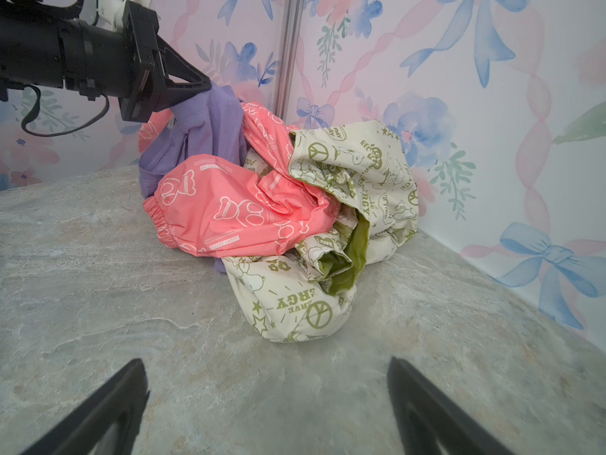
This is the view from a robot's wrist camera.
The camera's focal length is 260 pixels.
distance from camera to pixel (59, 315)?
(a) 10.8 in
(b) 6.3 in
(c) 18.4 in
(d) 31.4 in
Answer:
(a) 10.8 in
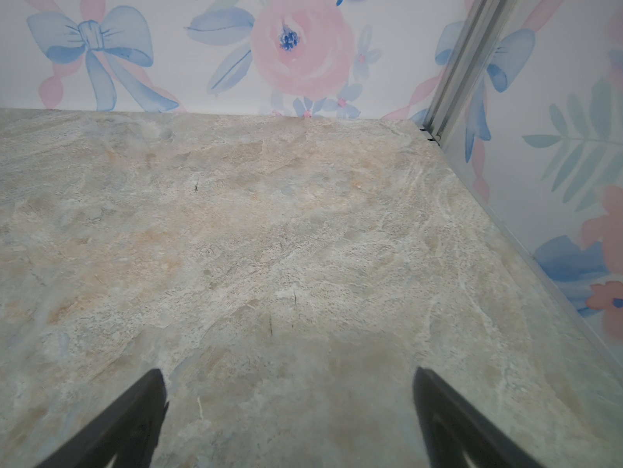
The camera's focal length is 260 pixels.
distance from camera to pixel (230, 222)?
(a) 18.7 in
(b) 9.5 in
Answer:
(b) 9.5 in
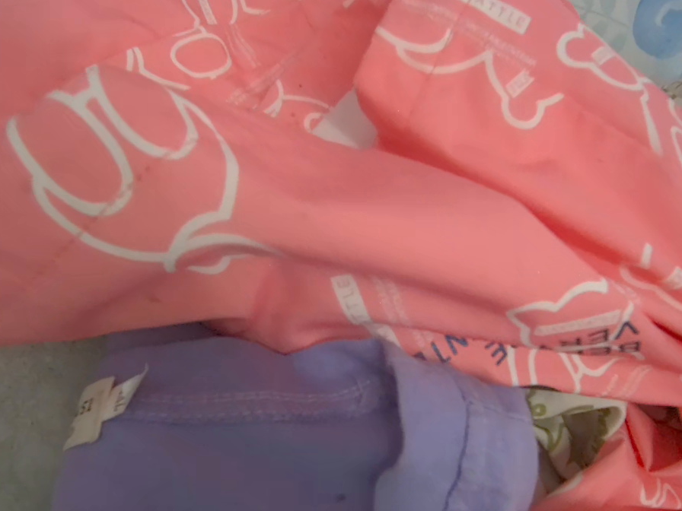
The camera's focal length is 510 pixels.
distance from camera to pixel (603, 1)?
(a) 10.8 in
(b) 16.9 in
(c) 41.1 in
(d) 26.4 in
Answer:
(b) 16.9 in
